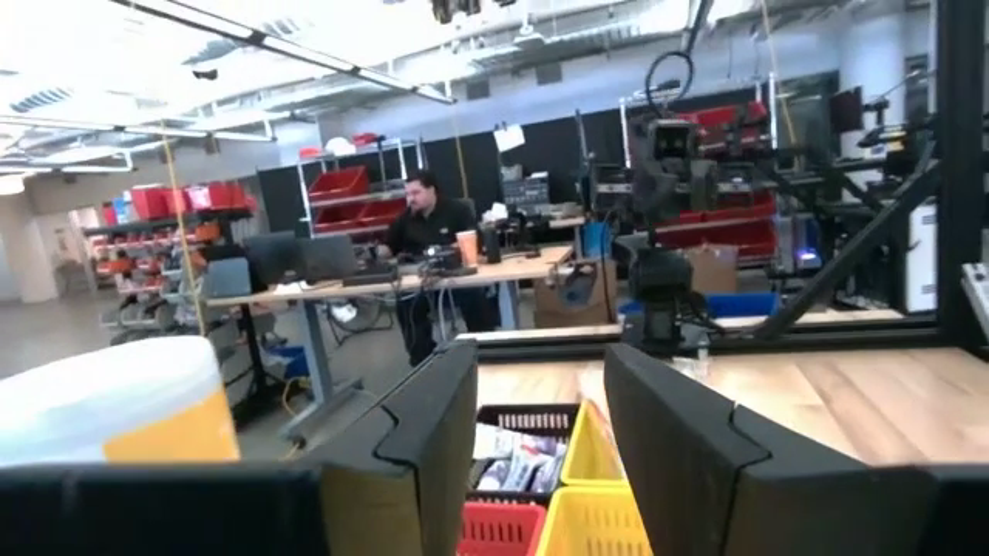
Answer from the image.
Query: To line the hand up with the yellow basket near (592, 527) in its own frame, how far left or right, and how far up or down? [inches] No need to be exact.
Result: Go 2 inches to the right and 9 inches down.
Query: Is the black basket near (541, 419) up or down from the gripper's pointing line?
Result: In the gripper's frame, the vertical direction toward the black basket near (541, 419) is down.
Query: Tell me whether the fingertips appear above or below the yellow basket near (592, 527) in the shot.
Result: In the shot, the fingertips are above the yellow basket near (592, 527).
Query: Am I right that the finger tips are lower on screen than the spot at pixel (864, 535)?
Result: No.
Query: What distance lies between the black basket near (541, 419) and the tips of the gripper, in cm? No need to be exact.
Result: Roughly 43 centimeters.
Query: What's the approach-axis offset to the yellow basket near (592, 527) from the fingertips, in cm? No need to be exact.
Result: The yellow basket near (592, 527): 18 centimeters.
